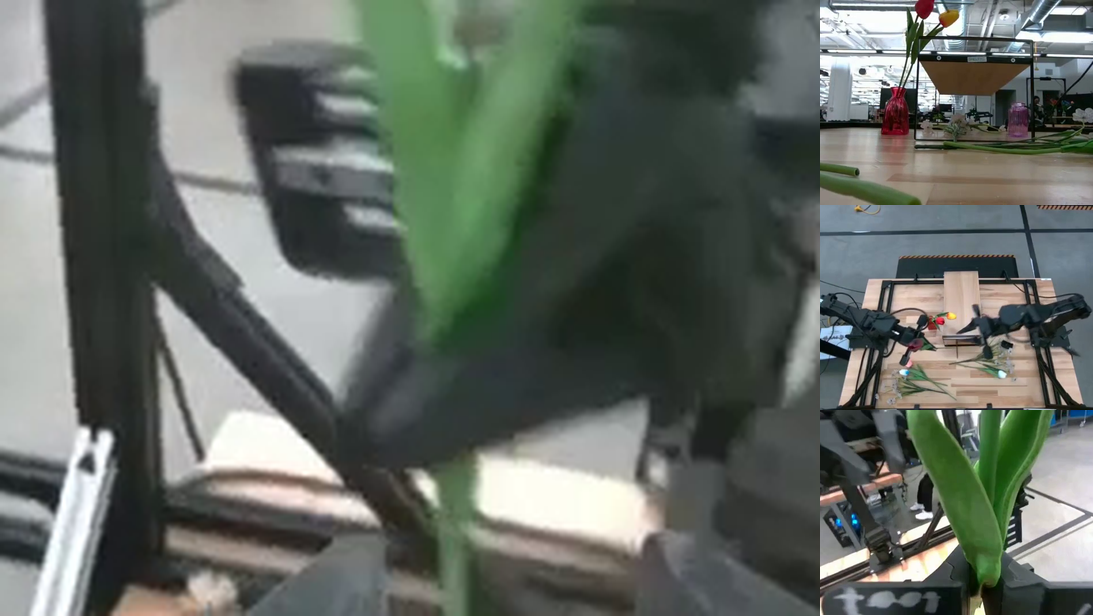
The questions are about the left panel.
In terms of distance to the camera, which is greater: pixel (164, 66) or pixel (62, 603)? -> Pixel (164, 66).
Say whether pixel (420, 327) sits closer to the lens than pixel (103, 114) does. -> Yes.
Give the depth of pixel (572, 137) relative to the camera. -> Approximately 20.6 cm.
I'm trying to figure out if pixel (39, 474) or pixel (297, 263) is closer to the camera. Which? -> Pixel (297, 263).
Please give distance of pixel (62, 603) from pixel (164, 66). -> Approximately 337.1 cm.
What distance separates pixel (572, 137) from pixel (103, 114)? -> Approximately 38.7 cm.
